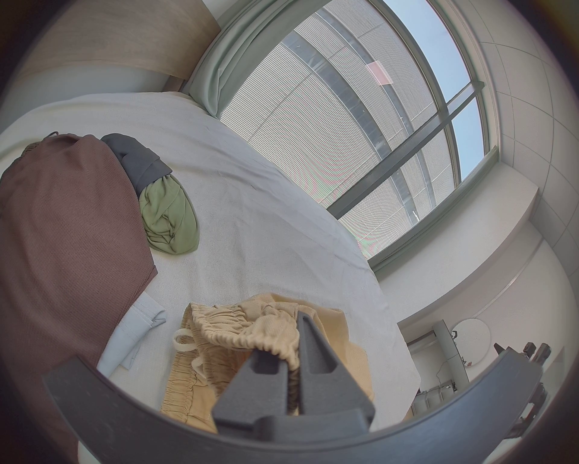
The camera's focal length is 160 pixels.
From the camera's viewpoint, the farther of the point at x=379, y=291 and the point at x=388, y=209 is the point at x=388, y=209.
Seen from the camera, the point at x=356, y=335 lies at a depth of 41.3 cm.
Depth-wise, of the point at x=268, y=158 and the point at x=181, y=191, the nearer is the point at x=181, y=191.
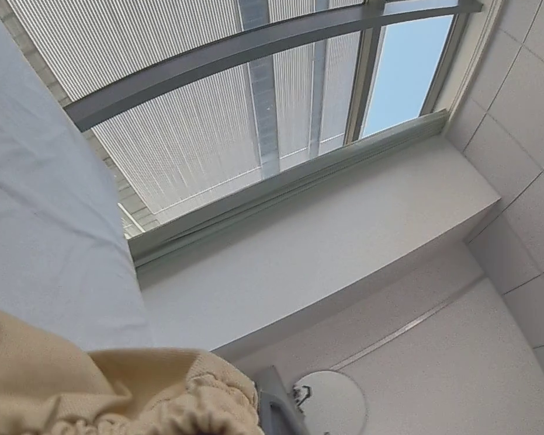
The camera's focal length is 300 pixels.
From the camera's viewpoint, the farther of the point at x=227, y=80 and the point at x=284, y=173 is the point at x=284, y=173.
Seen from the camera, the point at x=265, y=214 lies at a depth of 218.2 cm.
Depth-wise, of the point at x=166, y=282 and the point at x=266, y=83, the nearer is the point at x=266, y=83.
